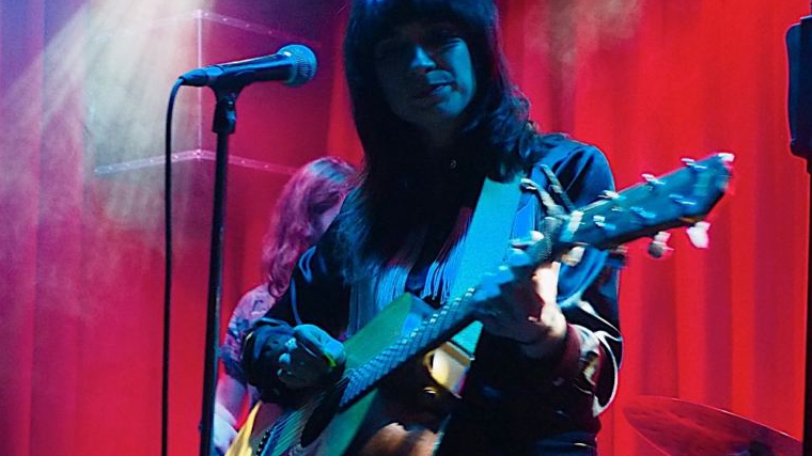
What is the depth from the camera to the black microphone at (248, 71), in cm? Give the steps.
Opposite edges: (177, 78), (317, 64)
Physical size across the view: about 23.9 cm
Size in the image = sqrt((317 - 177)^2 + (78 - 64)^2) = 141 px
Focal length: about 1340 px
Distance from the camera = focal length * physical size / size in the image = 1340 * 23.9 / 141 = 227.1 cm
